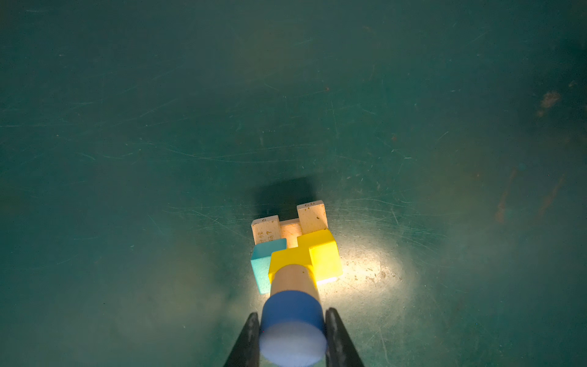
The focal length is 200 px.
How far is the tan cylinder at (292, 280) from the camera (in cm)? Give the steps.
Physical size ≈ 2.8 cm
Endpoints: (273, 278), (315, 284)
Size in pixels = √((315 - 273)² + (284 - 278)²) = 42 px
Distance from the camera = focal length · physical size / size in pixels = 200 · 2.8 / 42 = 13.3 cm
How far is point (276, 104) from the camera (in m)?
0.19
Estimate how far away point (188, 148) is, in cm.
20.2
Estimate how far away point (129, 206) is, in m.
0.21
